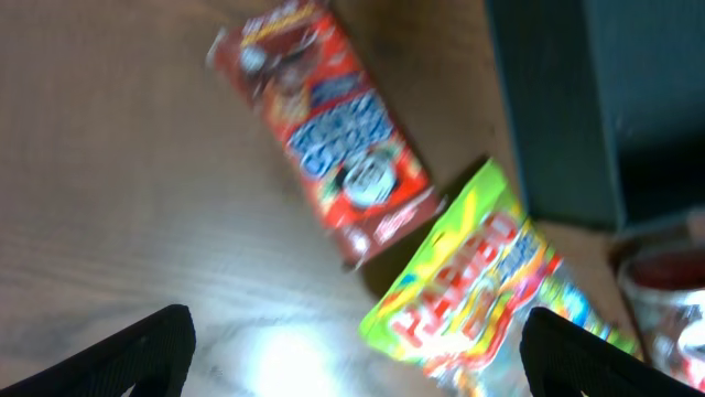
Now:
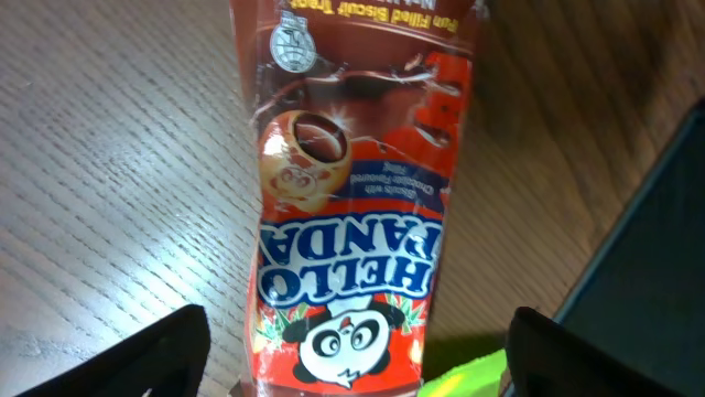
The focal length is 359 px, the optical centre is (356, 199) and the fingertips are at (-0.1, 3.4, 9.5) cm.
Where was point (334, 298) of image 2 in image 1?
[344, 158]
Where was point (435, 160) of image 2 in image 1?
[346, 67]
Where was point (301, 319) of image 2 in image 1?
[335, 177]
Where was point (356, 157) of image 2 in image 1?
[308, 86]
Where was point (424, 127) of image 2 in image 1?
[330, 57]
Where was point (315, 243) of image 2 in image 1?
[315, 135]
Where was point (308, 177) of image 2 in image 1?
[292, 106]
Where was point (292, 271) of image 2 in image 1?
[314, 154]
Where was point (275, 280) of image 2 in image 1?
[311, 164]
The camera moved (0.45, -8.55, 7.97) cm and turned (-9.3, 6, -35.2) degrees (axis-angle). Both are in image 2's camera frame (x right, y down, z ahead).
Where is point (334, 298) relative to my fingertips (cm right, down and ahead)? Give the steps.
In image 1: (344, 158)
Lens distortion: small
Without the rotation = (344, 158) rotated by (9.3, -6, 35.2) degrees = (352, 90)
Shift in y = 90 - 298 = -208 px
Pixels from centre = 90 - 199 = -109 px
Depth = (focal length · move down - pixels from centre · move ahead) / shift = (359 · (-8.55) - (-109) · 7.97) / (-208) = (-3069.45 - (-868.73)) / (-208) = -2200.72 / (-208) = 10.6 cm
Right of the camera = (x - centre x) · depth / focal length = (334 - 356) · 10.6 / 359 = -0.6 cm
Down from the camera = (y - centre y) · depth / focal length = (298 - 199) · 10.6 / 359 = 2.9 cm
Offset = (right, down, depth) - fingertips = (-0.6, 2.9, 10.6) - (-0.1, 3.4, 9.5) = (-0.5, -0.5, 1.1) cm
Between the fingers? maybe
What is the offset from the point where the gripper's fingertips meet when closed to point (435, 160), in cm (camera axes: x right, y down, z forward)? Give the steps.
In image 1: (346, 67)
Lens distortion: small
Without the rotation = (346, 67) rotated by (9.3, -6, 35.2) degrees = (410, 9)
Shift in y = 9 - 160 = -151 px
Pixels from centre = 9 - 199 = -190 px
Depth = (focal length · move down - pixels from centre · move ahead) / shift = (359 · (-8.55) - (-190) · 7.97) / (-151) = (-3069.45 - (-1514.3)) / (-151) = -1555.15 / (-151) = 10.3 cm
Right of the camera = (x - centre x) · depth / focal length = (435 - 356) · 10.3 / 359 = 2.3 cm
Down from the camera = (y - centre y) · depth / focal length = (160 - 199) · 10.3 / 359 = -1.1 cm
Offset = (right, down, depth) - fingertips = (2.3, -1.1, 10.3) - (-0.1, 3.4, 9.5) = (2.4, -4.5, 0.8) cm
Between the fingers? no
